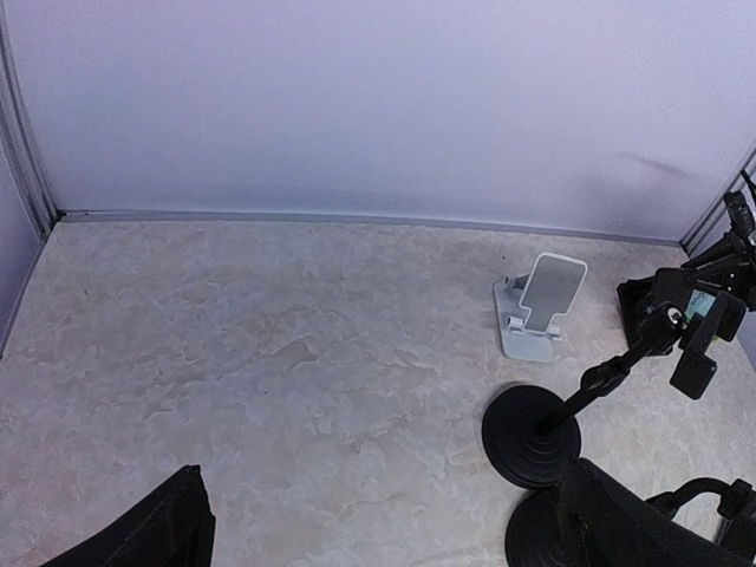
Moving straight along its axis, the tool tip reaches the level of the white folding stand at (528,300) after 12.4 inches.
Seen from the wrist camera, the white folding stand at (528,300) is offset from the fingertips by 6.3 inches to the right.
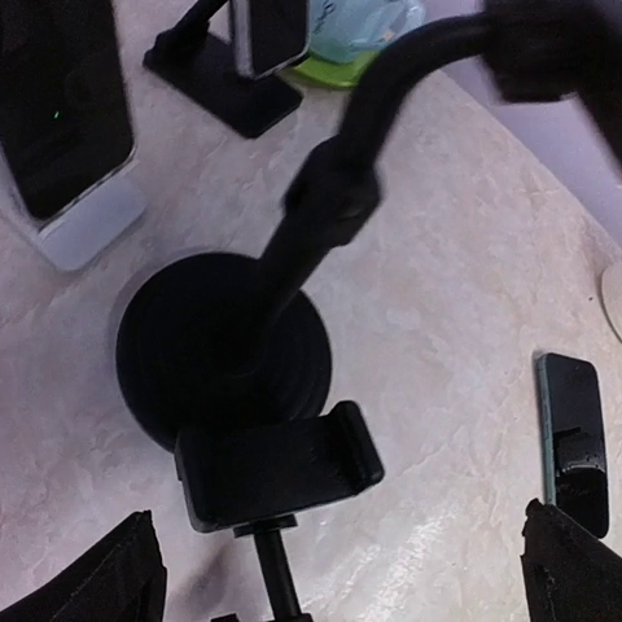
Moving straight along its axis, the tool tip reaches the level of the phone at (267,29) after 9.4 inches.
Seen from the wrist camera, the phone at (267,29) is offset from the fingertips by 1.7 inches to the left.
